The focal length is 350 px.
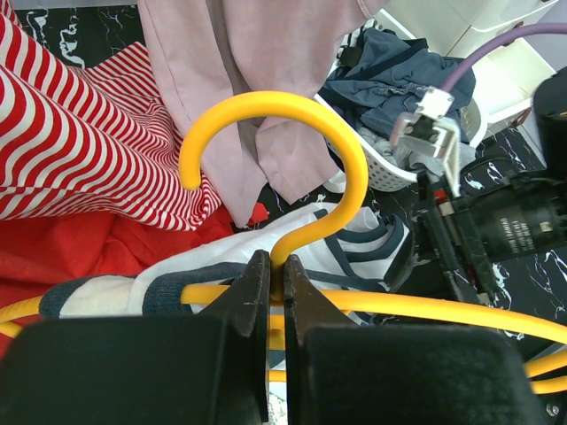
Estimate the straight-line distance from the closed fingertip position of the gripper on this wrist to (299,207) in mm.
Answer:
332

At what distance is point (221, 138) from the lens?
15.27 inches

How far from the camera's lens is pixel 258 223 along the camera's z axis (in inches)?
17.78

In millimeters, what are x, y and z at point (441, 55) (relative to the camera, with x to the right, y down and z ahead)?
(249, -255, 542)

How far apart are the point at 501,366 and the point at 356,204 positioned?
0.260 ft

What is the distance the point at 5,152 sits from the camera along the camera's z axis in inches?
6.18

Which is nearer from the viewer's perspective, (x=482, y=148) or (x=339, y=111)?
(x=339, y=111)

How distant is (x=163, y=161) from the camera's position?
1.118 feet

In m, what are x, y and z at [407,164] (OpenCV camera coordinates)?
(0.159, -0.067, 0.449)

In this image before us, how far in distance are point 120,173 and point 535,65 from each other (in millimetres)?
775

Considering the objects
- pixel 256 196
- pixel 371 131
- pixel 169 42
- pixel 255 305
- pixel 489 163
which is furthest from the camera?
pixel 489 163

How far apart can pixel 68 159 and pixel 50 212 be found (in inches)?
3.15

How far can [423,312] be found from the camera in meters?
0.137

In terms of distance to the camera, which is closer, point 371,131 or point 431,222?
point 431,222

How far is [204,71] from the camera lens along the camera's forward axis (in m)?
0.362

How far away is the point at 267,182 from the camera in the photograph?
47.9 centimetres

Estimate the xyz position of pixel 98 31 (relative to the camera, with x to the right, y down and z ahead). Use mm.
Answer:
(-284, -282, 522)

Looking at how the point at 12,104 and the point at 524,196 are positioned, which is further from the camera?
the point at 524,196

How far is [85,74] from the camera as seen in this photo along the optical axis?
18.46 inches

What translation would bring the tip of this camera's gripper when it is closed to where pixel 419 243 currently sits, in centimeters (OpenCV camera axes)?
(10.2, 0.2, 10.6)

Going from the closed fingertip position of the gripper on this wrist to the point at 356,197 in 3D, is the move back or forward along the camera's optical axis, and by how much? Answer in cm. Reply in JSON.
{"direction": "back", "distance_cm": 4.2}

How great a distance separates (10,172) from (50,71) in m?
0.071

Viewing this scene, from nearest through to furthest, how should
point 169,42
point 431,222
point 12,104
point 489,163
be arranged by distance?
point 12,104
point 431,222
point 169,42
point 489,163

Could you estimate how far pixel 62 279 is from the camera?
0.312 meters

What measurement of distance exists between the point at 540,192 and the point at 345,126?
21.3cm

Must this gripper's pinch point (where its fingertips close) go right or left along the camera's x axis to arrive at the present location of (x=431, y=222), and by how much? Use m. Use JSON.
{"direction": "right", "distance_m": 0.103}

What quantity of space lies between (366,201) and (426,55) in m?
0.236
